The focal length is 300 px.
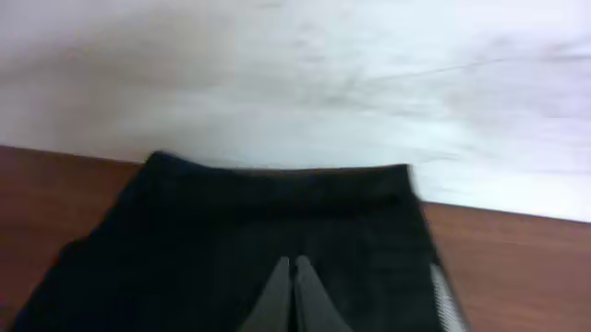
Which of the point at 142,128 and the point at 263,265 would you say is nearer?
the point at 263,265

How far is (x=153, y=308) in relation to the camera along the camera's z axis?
233 mm

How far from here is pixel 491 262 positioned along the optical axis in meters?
0.267

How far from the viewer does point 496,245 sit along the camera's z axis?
0.275 metres

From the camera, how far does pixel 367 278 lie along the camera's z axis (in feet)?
0.805

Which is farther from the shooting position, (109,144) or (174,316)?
(109,144)

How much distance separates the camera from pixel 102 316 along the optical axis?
0.229 meters

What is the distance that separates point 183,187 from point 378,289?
199 mm

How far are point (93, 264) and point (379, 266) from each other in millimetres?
243

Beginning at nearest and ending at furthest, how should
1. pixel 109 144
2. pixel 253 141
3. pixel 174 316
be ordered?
pixel 174 316, pixel 253 141, pixel 109 144

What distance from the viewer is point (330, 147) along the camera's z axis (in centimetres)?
26.2

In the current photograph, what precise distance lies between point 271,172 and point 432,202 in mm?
165

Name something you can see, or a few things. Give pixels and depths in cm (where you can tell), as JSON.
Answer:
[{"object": "white wall", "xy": [322, 83]}, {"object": "black cloth", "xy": [231, 241], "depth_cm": 26.1}]

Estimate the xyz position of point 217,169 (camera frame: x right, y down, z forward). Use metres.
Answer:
(-0.080, 0.002, 0.304)

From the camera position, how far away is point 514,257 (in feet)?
0.880

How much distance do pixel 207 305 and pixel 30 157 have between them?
0.960ft

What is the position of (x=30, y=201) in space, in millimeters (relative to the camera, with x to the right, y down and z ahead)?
(-283, 37, 316)

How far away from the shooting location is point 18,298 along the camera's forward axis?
0.864 feet
